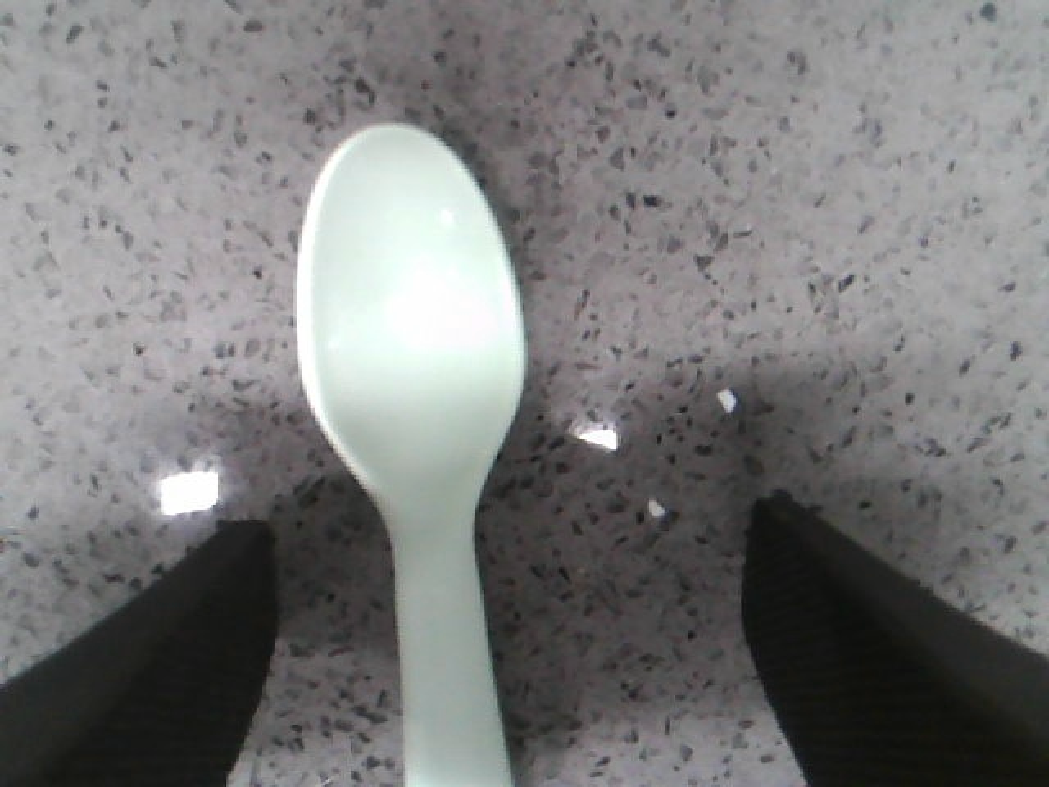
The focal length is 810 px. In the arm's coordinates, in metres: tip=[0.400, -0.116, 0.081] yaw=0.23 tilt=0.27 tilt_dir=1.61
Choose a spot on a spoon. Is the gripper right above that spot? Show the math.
Spoon: pixel (410, 323)
Going straight down, the gripper lands at: (504, 540)
Offset right in the image ≈ -0.015 m
Offset up in the image ≈ 0.034 m
Image right, in the arm's axes = (cos(yaw), sin(yaw)) = (cos(0.23), sin(0.23)) = (0.974, 0.228)
Image up, in the arm's axes = (-sin(yaw), cos(yaw)) = (-0.228, 0.974)
Move = offset right × image right + offset up × image up = -0.015 × (0.974, 0.228) + 0.034 × (-0.228, 0.974) = (-0.022, 0.030) m
Goal = tip + move = (0.400, -0.116) + (-0.022, 0.030) = (0.378, -0.086) m
Length of the move = √((-0.022)² + 0.030²) = 0.037 m
Lined up (within 0.02 m)? 0.037 ≥ 0.02, so no
